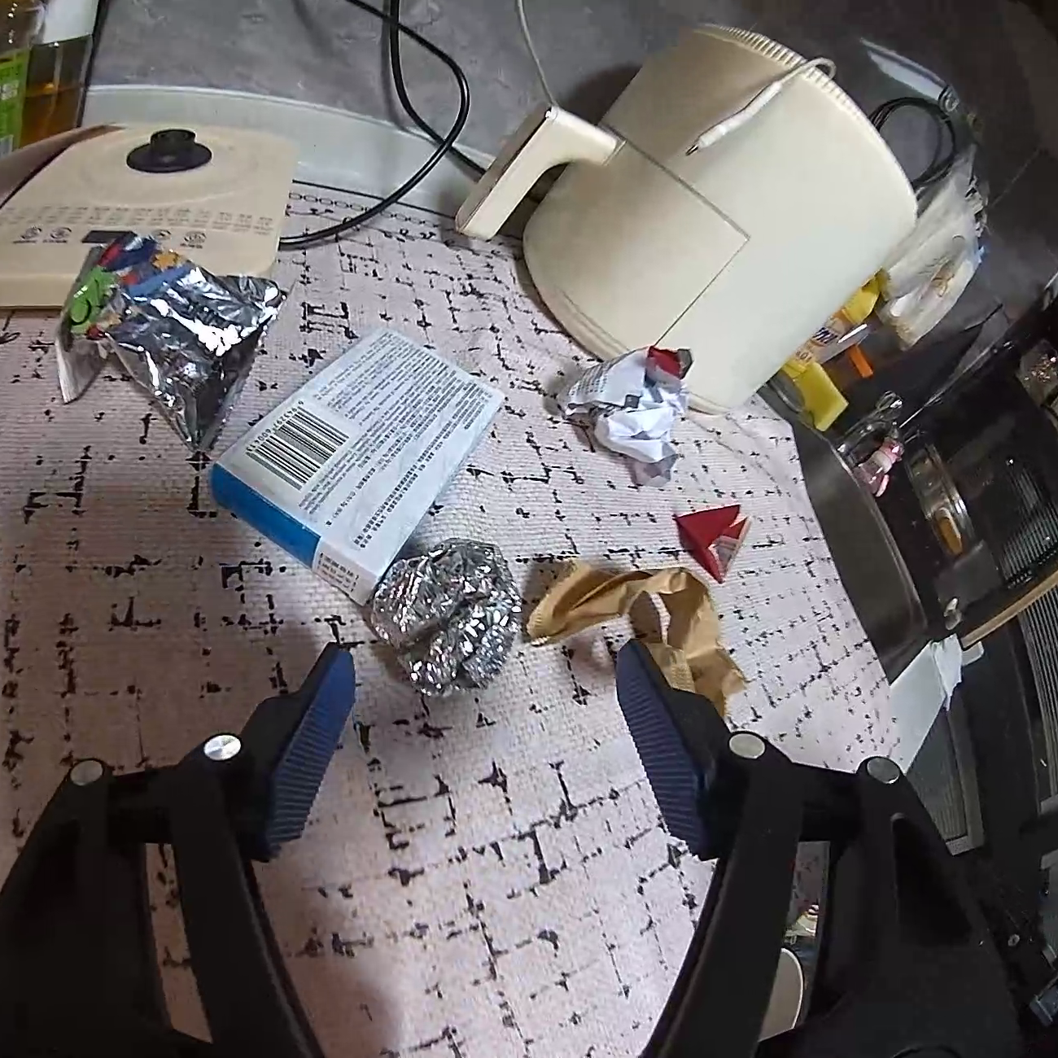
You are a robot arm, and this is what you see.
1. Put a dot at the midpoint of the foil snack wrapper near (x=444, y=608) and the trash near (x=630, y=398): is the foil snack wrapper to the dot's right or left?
left
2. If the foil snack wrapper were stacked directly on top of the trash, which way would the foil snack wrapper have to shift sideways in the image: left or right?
right
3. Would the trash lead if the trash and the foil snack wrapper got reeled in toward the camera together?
no
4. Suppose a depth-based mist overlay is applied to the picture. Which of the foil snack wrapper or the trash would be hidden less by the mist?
the foil snack wrapper
